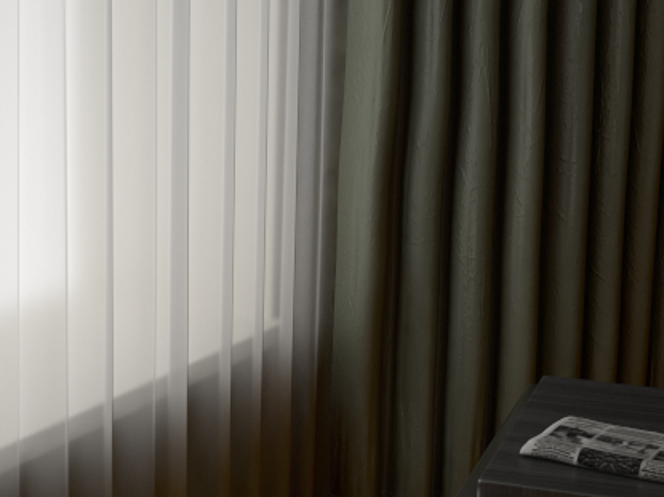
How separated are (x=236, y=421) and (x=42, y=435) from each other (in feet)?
1.82

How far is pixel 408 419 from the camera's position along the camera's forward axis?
2.77m

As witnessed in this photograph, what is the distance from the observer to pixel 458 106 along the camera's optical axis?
268 cm

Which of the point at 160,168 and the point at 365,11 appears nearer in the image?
the point at 160,168

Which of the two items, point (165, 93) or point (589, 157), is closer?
point (165, 93)

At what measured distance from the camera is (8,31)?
5.91 ft

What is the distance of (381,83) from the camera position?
8.50 feet

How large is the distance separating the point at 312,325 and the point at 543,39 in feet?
2.26

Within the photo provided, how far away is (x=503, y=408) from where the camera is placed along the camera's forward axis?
2.78 m

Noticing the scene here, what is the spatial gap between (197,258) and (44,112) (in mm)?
499

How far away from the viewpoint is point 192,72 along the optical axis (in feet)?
7.34

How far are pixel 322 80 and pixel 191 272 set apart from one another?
0.47 metres

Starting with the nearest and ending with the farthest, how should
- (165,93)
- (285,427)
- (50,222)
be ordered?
1. (50,222)
2. (165,93)
3. (285,427)

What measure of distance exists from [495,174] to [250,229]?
1.78 ft

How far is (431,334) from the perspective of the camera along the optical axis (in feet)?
8.96

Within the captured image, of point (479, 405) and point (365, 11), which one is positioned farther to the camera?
point (479, 405)

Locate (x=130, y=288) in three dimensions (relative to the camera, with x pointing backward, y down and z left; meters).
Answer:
(-2.12, 0.06, 0.30)

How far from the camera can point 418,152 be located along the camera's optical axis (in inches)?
104

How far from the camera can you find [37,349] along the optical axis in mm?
1952

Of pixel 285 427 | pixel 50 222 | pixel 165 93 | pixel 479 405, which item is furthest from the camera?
pixel 479 405

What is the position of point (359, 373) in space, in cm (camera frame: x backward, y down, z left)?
(-271, 24, -5)

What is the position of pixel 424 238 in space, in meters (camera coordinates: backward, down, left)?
(-2.68, -0.02, -0.18)

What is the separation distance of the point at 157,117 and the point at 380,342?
79cm
